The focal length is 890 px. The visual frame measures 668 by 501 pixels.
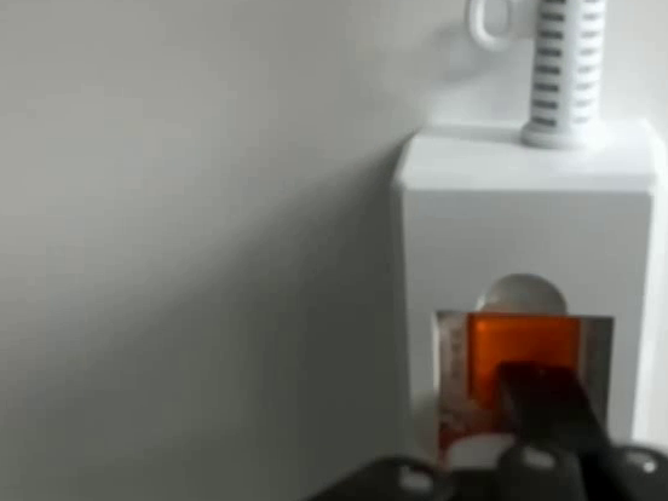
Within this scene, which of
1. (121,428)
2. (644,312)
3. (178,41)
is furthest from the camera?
(121,428)

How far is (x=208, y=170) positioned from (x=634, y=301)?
0.336ft

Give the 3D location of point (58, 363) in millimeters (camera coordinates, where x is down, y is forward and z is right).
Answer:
(31, 243, -74)

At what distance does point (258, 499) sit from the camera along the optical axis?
247mm

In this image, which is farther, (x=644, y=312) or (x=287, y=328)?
(x=287, y=328)

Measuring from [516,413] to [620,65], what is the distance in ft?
0.258

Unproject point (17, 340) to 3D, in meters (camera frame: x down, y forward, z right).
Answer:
(0.025, 0.243, -0.085)

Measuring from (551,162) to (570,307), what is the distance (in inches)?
1.05

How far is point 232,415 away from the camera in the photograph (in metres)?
0.238

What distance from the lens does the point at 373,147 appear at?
200 mm

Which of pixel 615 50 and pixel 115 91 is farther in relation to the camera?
pixel 115 91

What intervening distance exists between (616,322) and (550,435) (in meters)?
0.035

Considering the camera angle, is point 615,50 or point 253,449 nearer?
point 615,50

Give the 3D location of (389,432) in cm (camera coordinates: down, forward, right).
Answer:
(4.8, 22.9, 1.4)

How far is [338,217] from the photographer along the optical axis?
0.684 feet

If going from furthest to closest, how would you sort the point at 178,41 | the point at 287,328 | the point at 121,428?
the point at 121,428 → the point at 287,328 → the point at 178,41

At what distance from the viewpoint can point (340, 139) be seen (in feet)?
0.660

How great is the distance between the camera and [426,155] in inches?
6.67

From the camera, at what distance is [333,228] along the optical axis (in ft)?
0.688

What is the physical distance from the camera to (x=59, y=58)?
209 millimetres

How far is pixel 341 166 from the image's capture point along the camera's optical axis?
0.203 metres

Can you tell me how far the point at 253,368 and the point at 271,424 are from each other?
0.017m

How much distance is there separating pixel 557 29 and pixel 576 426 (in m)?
0.071
